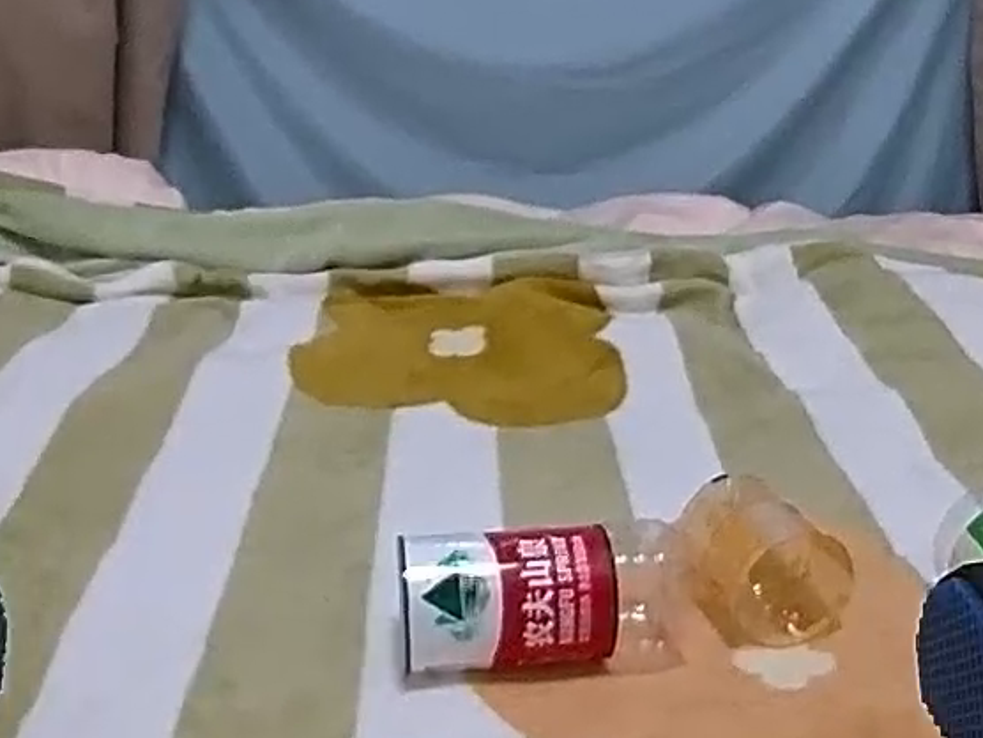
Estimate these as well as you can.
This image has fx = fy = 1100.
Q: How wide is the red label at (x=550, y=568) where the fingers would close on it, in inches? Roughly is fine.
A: 2
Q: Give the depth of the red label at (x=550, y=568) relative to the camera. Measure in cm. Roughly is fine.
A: 44
